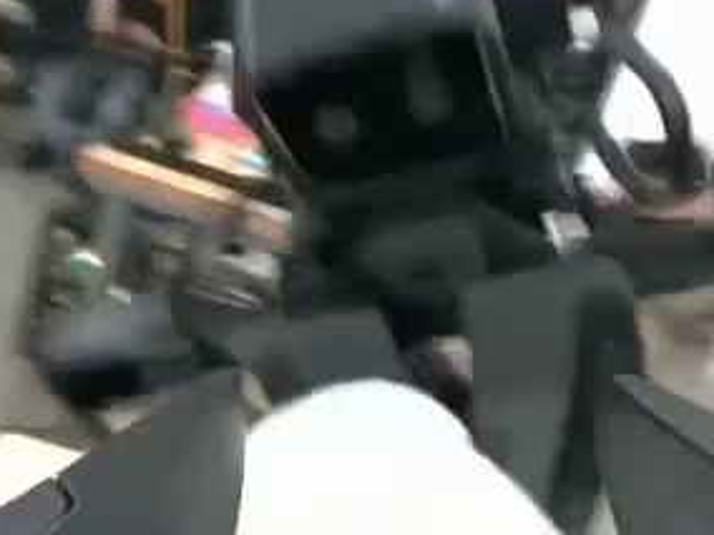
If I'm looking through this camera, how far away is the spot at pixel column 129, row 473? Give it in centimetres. About 7.4 cm.
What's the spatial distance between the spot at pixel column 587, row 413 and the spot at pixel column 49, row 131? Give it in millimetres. About 4371 mm.
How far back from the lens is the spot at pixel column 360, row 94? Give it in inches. About 6.0 in.
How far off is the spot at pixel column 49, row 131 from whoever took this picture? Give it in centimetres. About 414.2 cm.
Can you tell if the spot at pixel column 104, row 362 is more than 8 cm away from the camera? Yes.
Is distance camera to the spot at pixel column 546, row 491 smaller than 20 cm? Yes.
